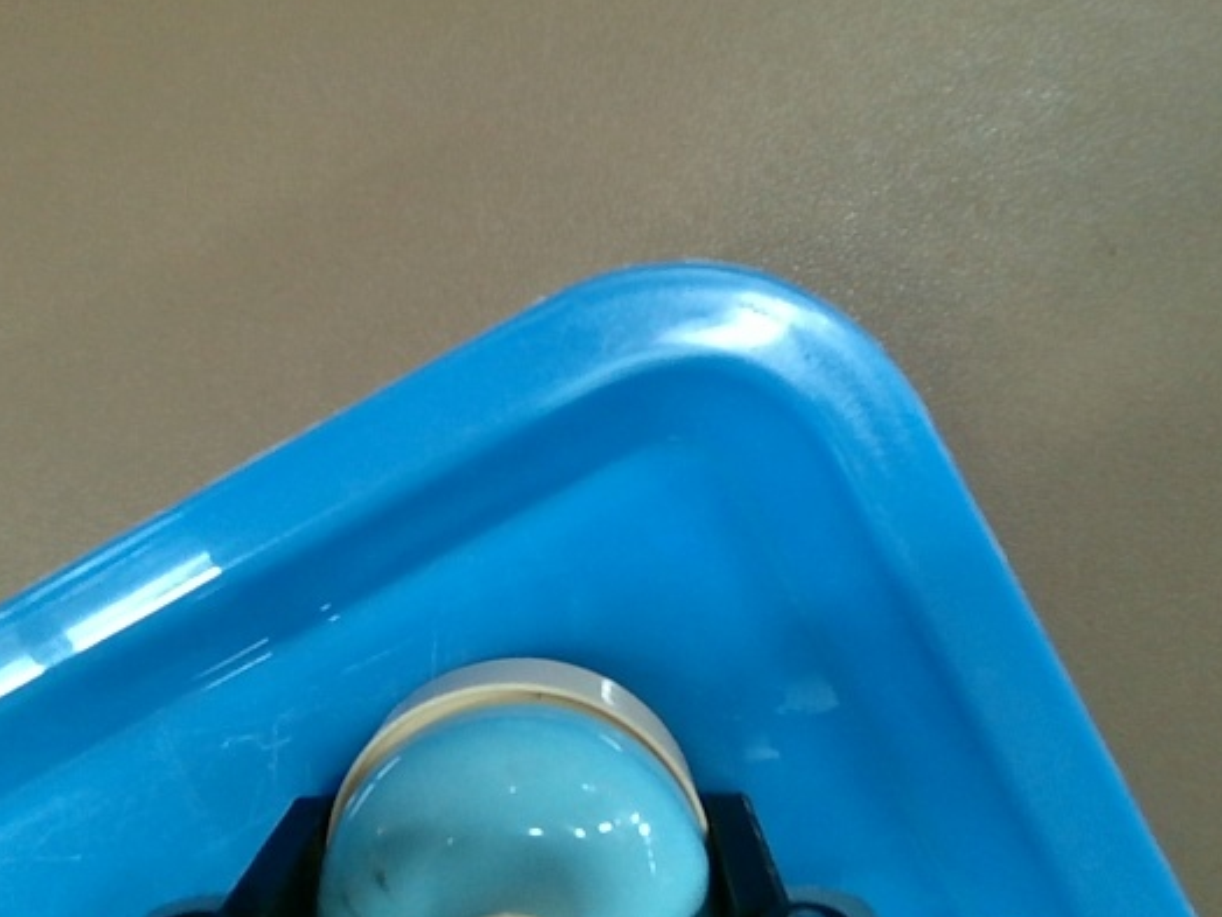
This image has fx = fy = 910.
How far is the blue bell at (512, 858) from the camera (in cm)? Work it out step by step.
Physical size ~ 5.5 cm
Edge pixels: (322, 858), (707, 858)
Size in pixels = 707 - 322 = 385 px
Distance = focal length * physical size / size in pixels = 910 * 5.5 / 385 = 13.0 cm
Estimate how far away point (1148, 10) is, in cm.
15.1
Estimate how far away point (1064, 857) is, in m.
0.123
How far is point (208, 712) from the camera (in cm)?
15.4
